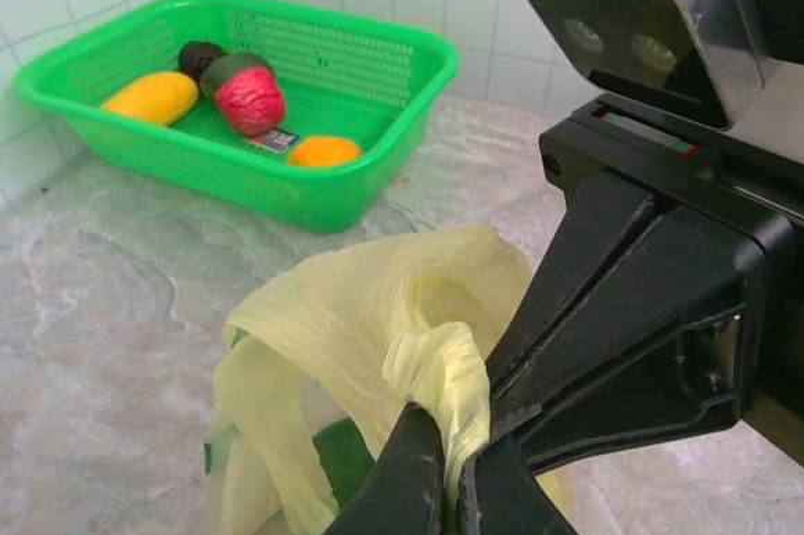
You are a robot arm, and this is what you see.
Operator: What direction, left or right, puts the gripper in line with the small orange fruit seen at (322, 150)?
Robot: left
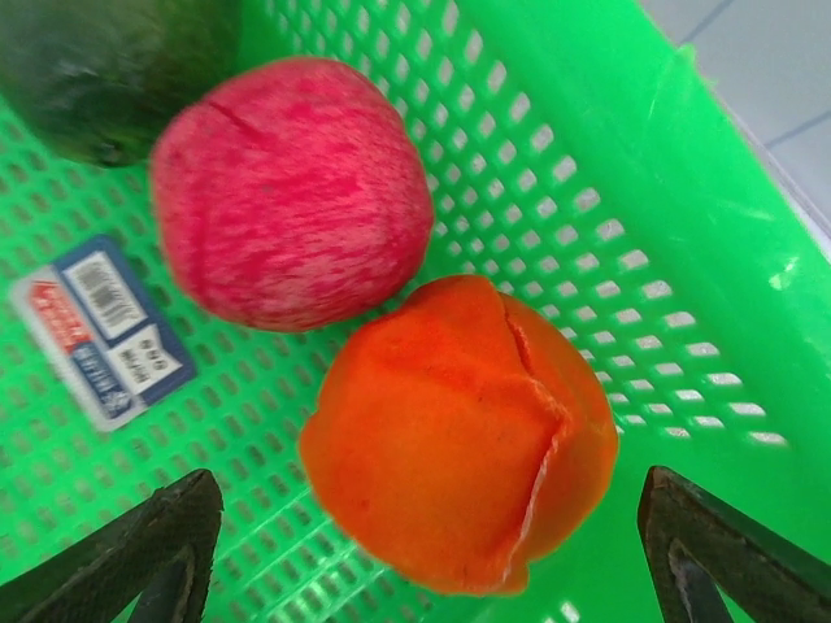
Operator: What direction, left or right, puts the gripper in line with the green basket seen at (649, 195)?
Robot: right
